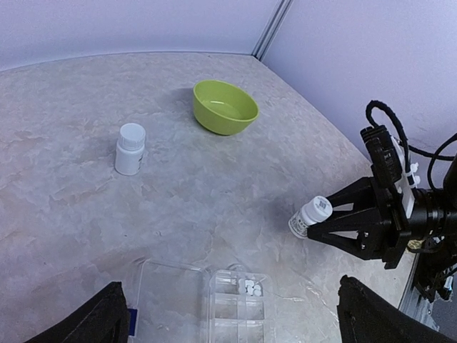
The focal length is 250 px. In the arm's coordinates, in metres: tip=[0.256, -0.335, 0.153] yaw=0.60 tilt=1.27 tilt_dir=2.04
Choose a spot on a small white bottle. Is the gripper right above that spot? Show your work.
Small white bottle: at (312, 216)
Going straight down, the gripper lands at: (170, 335)
Offset right in the image ≈ 0.118 m
Offset up in the image ≈ 0.110 m
Image right, in the arm's axes = (cos(yaw), sin(yaw)) = (cos(0.60), sin(0.60)) = (0.825, 0.565)
Image up, in the arm's axes = (-sin(yaw), cos(yaw)) = (-0.565, 0.825)
Move = offset right × image right + offset up × image up = 0.118 × (0.825, 0.565) + 0.110 × (-0.565, 0.825) = (0.035, 0.157) m
Goal = tip + move = (0.256, -0.335) + (0.035, 0.157) = (0.291, -0.178) m
Length of the move = √(0.035² + 0.157²) = 0.161 m
Lined up (within 0.02 m)? 0.161 ≥ 0.02, so no
